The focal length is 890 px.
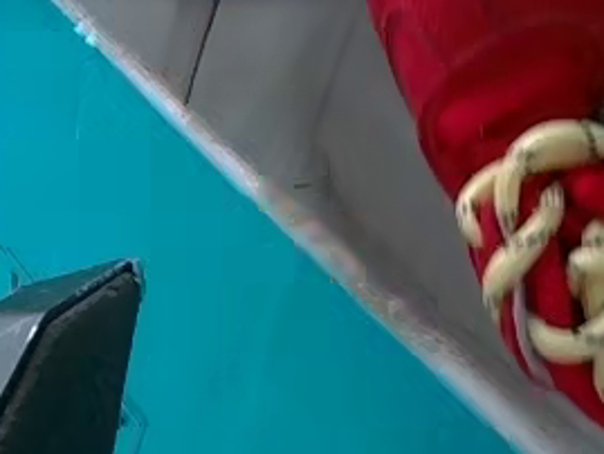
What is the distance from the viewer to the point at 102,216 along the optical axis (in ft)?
0.443

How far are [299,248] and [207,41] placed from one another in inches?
3.96

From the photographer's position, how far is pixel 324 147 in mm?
245

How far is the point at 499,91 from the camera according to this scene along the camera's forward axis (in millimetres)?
167

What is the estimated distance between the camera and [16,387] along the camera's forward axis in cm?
7.1

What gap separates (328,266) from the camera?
0.108 meters

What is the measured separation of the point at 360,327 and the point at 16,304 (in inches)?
1.55

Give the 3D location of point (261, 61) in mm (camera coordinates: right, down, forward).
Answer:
(-10, -39, 213)

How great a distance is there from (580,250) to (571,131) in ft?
0.070

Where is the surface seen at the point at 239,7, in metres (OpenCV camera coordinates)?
(-0.014, -0.048, 0.198)

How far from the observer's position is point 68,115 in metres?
0.136

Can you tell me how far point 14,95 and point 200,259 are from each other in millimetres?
48

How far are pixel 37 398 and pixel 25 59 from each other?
85 millimetres

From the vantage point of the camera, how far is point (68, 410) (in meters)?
0.078

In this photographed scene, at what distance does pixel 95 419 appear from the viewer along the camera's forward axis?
86mm

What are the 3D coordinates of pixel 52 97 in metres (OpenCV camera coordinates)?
(-0.038, -0.020, 0.139)

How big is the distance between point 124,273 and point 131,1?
8.9cm

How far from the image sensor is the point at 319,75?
230 mm
